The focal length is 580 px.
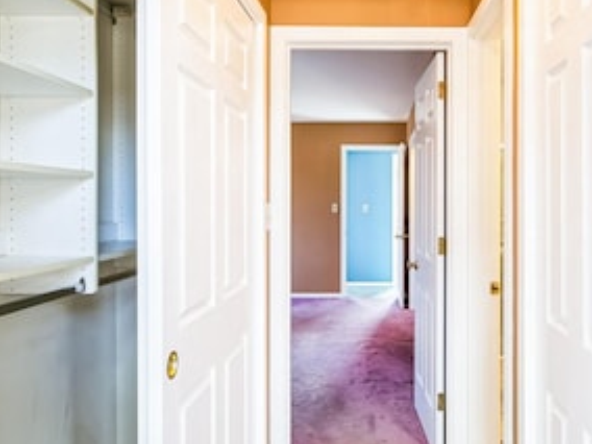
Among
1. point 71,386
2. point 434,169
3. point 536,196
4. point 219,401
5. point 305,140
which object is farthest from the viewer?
point 305,140

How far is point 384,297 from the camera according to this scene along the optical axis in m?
7.65

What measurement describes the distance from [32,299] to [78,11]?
0.82 meters

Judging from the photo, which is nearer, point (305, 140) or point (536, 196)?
point (536, 196)

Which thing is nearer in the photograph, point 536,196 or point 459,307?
point 536,196

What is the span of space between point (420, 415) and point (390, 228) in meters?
5.40

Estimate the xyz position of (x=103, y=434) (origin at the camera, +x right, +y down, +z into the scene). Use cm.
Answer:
(-75, 85, 252)

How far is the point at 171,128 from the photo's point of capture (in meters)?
1.45

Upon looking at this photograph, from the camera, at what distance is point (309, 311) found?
22.3ft

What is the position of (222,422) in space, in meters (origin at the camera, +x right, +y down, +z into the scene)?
(-0.22, 0.64, 1.94)

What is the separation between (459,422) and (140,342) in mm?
1724

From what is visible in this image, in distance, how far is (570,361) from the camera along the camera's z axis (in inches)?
48.9

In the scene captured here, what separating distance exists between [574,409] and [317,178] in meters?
6.61

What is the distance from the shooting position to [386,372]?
4.32 meters

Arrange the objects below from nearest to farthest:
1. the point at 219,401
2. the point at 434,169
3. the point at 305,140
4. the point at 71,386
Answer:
the point at 219,401, the point at 71,386, the point at 434,169, the point at 305,140

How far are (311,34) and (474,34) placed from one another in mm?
703

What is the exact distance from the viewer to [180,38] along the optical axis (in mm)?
1490

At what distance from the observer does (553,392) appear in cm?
138

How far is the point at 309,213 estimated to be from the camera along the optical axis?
25.6ft

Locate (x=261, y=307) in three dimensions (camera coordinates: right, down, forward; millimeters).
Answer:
(-122, 351, 2471)

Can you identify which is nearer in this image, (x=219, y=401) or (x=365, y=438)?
(x=219, y=401)

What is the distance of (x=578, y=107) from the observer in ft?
3.80

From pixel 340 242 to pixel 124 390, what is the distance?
5.33m
